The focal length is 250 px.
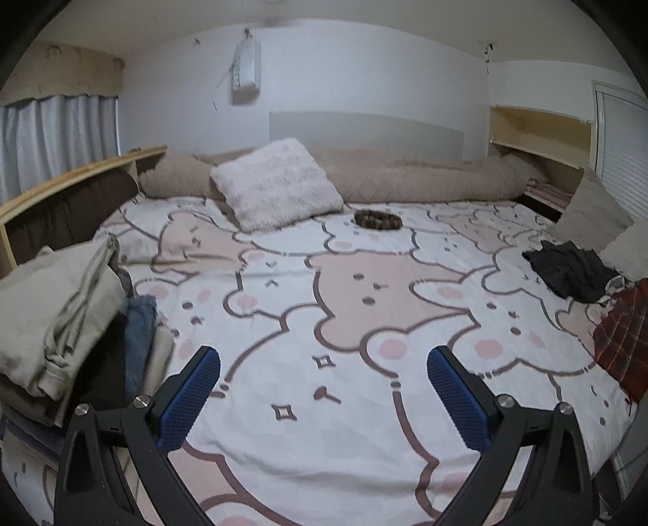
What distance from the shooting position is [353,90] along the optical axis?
3.339 feet

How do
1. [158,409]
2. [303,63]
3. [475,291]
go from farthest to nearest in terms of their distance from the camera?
1. [303,63]
2. [475,291]
3. [158,409]

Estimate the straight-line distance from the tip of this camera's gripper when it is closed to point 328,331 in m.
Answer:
0.27

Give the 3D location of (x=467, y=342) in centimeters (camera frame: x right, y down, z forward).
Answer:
(24.6, 11.3, 35.3)

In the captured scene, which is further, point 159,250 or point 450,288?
point 159,250

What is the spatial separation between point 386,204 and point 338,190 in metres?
0.21

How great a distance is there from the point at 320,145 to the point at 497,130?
126.3 centimetres

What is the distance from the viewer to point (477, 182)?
1049mm

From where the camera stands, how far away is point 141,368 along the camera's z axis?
23.5 centimetres

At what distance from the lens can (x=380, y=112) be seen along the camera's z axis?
1.09m

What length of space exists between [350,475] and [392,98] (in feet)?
4.90

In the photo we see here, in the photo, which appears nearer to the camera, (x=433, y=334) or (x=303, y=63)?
(x=433, y=334)

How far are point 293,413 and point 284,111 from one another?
125.4 cm

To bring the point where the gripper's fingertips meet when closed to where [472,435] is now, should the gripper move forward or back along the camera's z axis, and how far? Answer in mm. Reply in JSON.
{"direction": "back", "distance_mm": 70}

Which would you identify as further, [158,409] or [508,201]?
[508,201]

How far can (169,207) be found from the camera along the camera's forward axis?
70.8 centimetres

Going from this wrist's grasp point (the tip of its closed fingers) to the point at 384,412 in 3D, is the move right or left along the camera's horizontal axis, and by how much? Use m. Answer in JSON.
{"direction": "right", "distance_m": 0.079}

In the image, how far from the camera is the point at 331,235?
0.72 metres

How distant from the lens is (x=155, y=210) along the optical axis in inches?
26.47

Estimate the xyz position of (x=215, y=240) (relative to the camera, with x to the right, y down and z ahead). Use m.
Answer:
(-0.302, -0.098, 0.668)

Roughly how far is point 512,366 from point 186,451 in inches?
18.84

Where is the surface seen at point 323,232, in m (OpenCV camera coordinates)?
(0.011, -0.128, 0.739)

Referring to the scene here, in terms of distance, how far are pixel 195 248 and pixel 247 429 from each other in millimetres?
515

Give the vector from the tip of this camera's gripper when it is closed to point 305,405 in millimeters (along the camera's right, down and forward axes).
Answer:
(-18, 128, 150)

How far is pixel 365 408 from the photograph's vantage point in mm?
272

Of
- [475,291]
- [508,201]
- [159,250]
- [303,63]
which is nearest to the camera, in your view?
[475,291]

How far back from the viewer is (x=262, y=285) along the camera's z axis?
518mm
